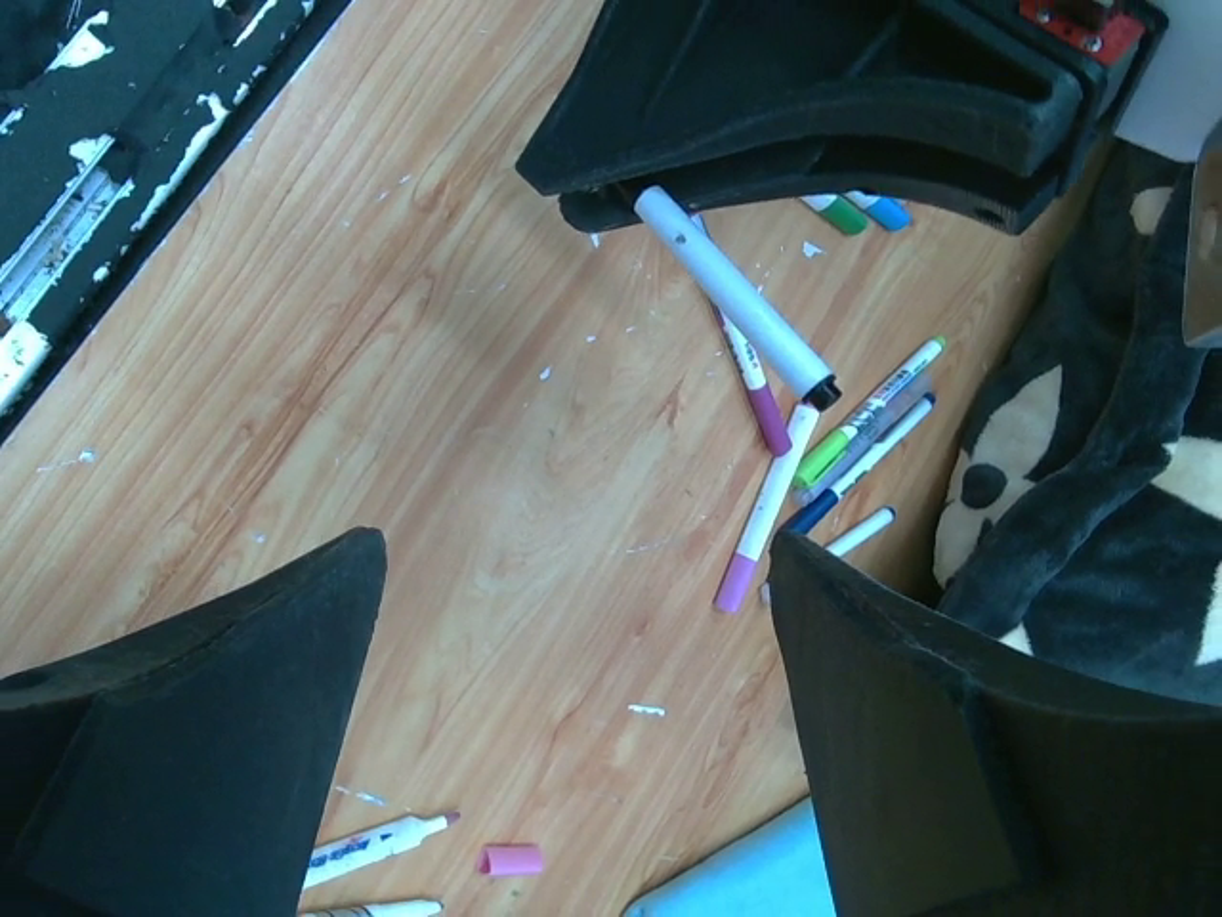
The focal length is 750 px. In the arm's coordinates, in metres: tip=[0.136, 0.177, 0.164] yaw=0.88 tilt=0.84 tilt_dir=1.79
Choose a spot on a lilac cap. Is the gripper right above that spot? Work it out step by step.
Lilac cap: at (760, 400)
Going straight down, the gripper lands at: (349, 423)
Gap right in the image ≈ 0.201 m
Gap up in the image ≈ -0.008 m (measured parallel to the ground, though from here the point appears above the landing spot)
Image right, in the arm's axes = (cos(yaw), sin(yaw)) = (cos(0.88), sin(0.88)) = (0.637, 0.771)
Image up, in the arm's axes = (-sin(yaw), cos(yaw)) = (-0.771, 0.637)
Move = gap right · image right + gap up · image up = 0.201 · (0.637, 0.771) + (-0.008) · (-0.771, 0.637) = (0.134, 0.150) m
Goal = tip + move = (0.136, 0.177) + (0.134, 0.150) = (0.270, 0.327) m
Distance to move = √(0.134² + 0.150²) = 0.201 m
Lined up (within 0.02 m)? 0.201 ≥ 0.02, so no
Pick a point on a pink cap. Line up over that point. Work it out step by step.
Pink cap: at (499, 858)
Going straight down, the gripper lands at: (349, 423)
Gap right in the image ≈ 0.050 m
Gap up in the image ≈ -0.209 m
Image right, in the arm's axes = (cos(yaw), sin(yaw)) = (cos(0.88), sin(0.88)) = (0.637, 0.771)
Image up, in the arm's axes = (-sin(yaw), cos(yaw)) = (-0.771, 0.637)
Move = gap right · image right + gap up · image up = 0.050 · (0.637, 0.771) + (-0.209) · (-0.771, 0.637) = (0.193, -0.095) m
Goal = tip + move = (0.136, 0.177) + (0.193, -0.095) = (0.329, 0.082) m
Distance to move = √(0.193² + (-0.095)²) = 0.215 m
Lined up already (within 0.02 m)? 0.215 ≥ 0.02, so no
